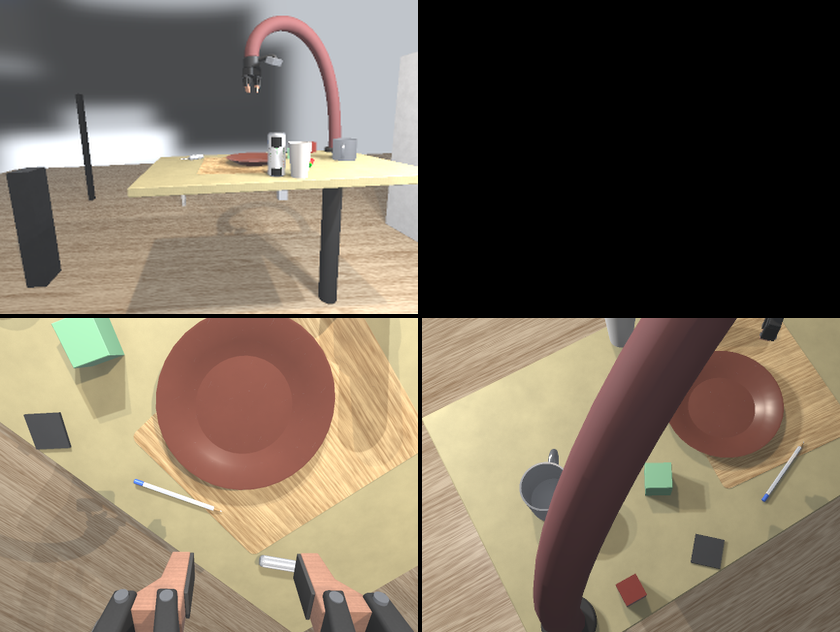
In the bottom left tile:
Prompt: how far away is the plate @ (245, 401) from point (196, 343)
Options: 9.1 cm | 15.2 cm
Response: 9.1 cm

Prompt: Hey, which is nearer the camera, the pencil @ (175, 494) or the plate @ (245, 401)?
Options: the pencil | the plate
Response: the plate

Prompt: Tell me how far into the scene the cube @ (88, 340) sits, measured from the camera.
Options: 29.7 cm | 42.3 cm
Response: 29.7 cm

Prompt: Find the difference in distance from the camera, point (41, 629) versus point (356, 461).
Options: 226.9 cm | 153.3 cm
Response: 153.3 cm

Prompt: depth from camera for the screwdriver @ (277, 563)
Options: 44.7 cm | 74.7 cm
Response: 44.7 cm

